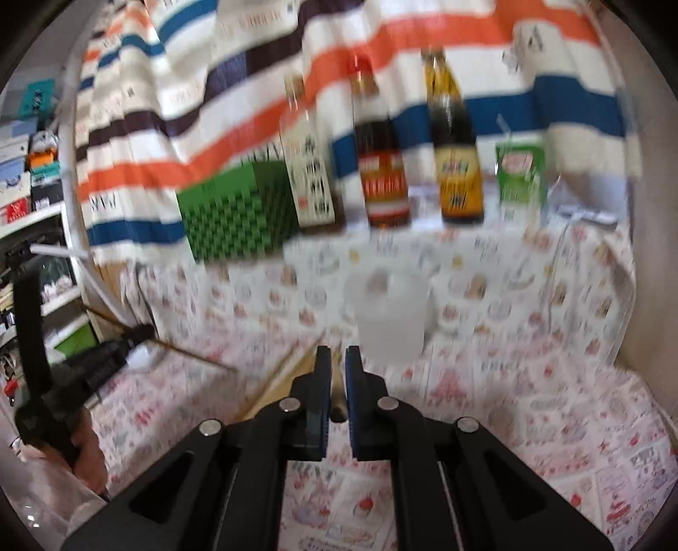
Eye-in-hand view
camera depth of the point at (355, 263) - 338 mm.
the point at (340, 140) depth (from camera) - 331 mm.
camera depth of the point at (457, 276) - 302 mm.
